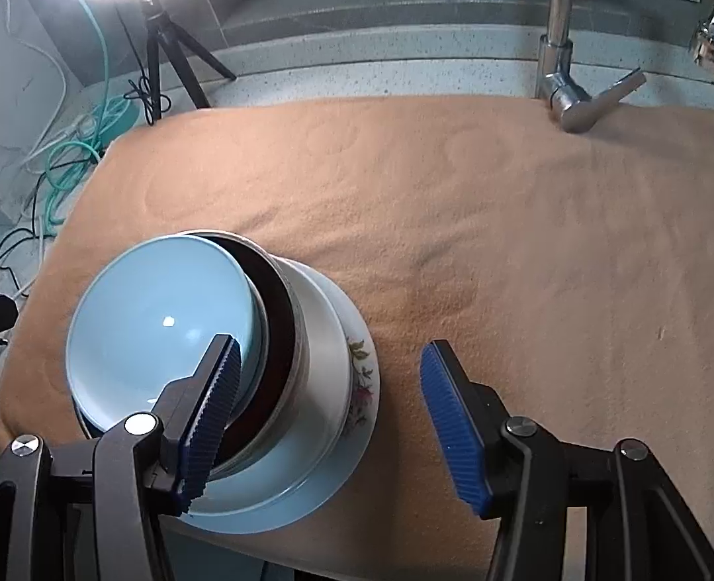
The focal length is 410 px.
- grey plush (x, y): No grey plush in view
